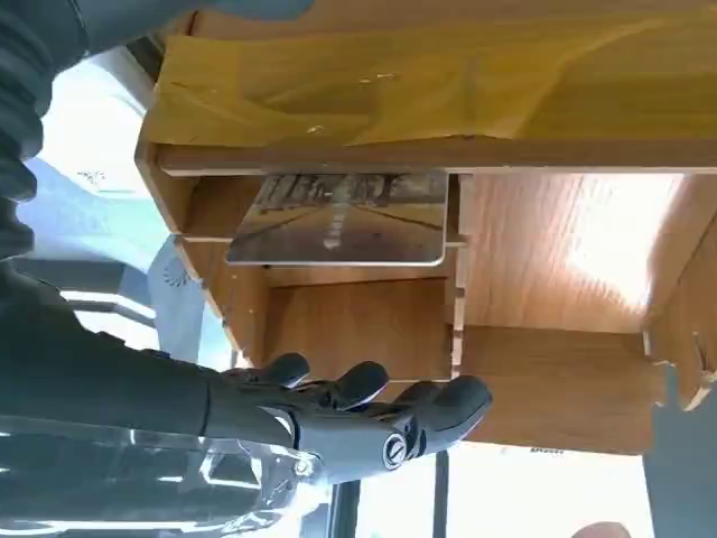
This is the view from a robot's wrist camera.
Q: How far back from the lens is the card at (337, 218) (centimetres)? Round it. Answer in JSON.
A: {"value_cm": 13}
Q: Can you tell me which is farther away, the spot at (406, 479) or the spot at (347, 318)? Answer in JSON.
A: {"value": "spot at (406, 479)"}
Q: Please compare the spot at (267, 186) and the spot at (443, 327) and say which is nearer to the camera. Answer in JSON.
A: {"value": "spot at (267, 186)"}
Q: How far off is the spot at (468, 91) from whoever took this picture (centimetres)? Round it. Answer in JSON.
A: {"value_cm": 14}
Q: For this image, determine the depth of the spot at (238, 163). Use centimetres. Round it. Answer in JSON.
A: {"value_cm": 15}
